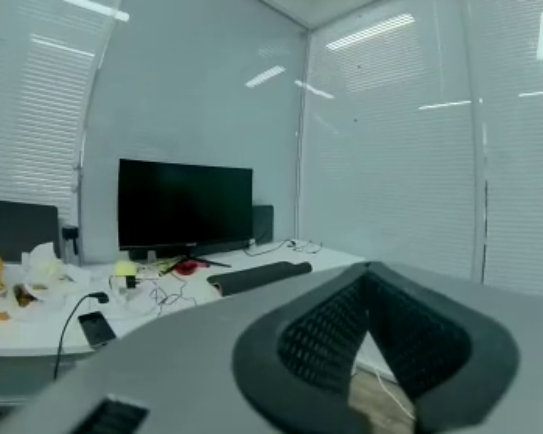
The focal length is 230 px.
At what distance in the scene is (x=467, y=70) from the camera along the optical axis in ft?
2.15

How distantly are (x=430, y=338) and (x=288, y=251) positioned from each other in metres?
1.38

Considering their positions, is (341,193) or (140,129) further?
(341,193)

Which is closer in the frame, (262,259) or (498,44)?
(498,44)

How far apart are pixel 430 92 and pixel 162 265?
4.933 ft

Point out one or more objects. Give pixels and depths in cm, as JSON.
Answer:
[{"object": "monitor", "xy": [182, 204], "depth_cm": 111.0}]

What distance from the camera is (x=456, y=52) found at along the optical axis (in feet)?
2.20

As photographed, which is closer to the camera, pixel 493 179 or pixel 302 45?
pixel 493 179

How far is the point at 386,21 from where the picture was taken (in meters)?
0.93

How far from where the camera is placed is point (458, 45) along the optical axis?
655mm

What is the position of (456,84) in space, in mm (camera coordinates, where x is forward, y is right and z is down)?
(713, 808, -575)

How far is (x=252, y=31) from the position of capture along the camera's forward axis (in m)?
1.25

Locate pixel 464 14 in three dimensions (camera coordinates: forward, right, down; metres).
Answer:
(0.577, 0.858, -0.946)

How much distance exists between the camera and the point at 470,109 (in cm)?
69.0

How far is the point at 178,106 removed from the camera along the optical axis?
45.65 inches

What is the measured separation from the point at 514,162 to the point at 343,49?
124.0 cm

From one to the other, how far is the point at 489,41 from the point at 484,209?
0.80m

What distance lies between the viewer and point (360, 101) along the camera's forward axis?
3.824 ft
